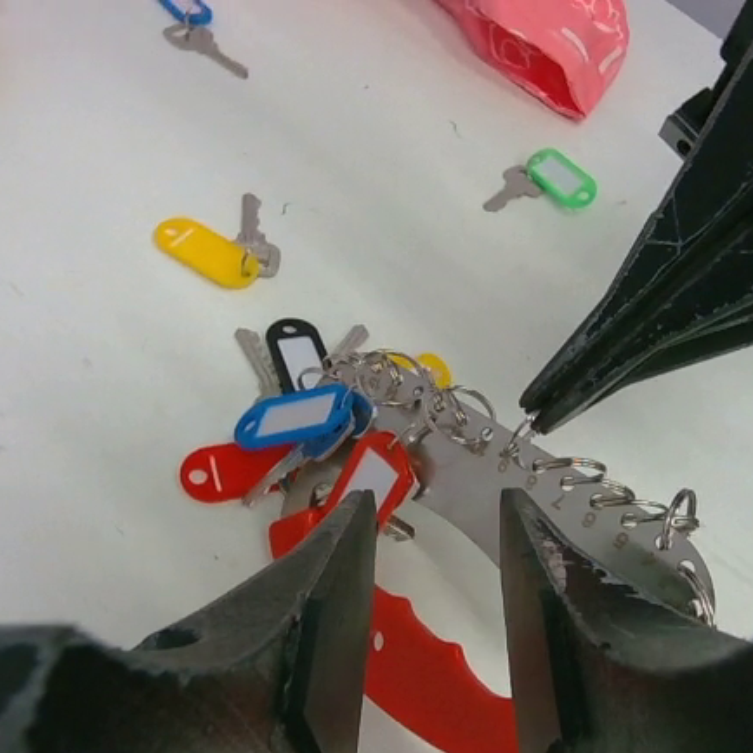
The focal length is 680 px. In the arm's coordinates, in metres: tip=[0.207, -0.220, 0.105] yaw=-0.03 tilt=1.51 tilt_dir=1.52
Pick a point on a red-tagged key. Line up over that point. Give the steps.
Red-tagged key: at (217, 472)
Where the gripper would land: (356, 636)
Offset right in the picture ≈ -0.054 m
Offset up in the picture ≈ 0.052 m
Picture right, in the arm's axes = (cos(yaw), sin(yaw)) = (cos(-0.03), sin(-0.03)) = (1.000, -0.030)
Picture up, in the arm's axes = (-sin(yaw), cos(yaw)) = (0.030, 1.000)
Move = offset right · picture right + offset up · picture up = -0.054 · (1.000, -0.030) + 0.052 · (0.030, 1.000) = (-0.052, 0.054) m
Target = tip + move = (0.207, -0.220) + (-0.052, 0.054) = (0.155, -0.166) m
Length of the move = √((-0.052)² + 0.054²) = 0.075 m
Already lined up (within 0.02 m)? 0.075 ≥ 0.02, so no
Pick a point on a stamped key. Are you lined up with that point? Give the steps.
Stamped key: at (517, 183)
Where the gripper would land: (356, 636)
Offset right in the picture ≈ 0.075 m
Offset up in the picture ≈ 0.266 m
Picture right, in the arm's axes = (cos(yaw), sin(yaw)) = (cos(-0.03), sin(-0.03)) = (1.000, -0.030)
Picture up, in the arm's axes = (-sin(yaw), cos(yaw)) = (0.030, 1.000)
Move = offset right · picture right + offset up · picture up = 0.075 · (1.000, -0.030) + 0.266 · (0.030, 1.000) = (0.083, 0.264) m
Target = tip + move = (0.207, -0.220) + (0.083, 0.264) = (0.290, 0.044) m
Length of the move = √(0.083² + 0.264²) = 0.277 m
Lined up (within 0.02 m)? 0.277 ≥ 0.02, so no
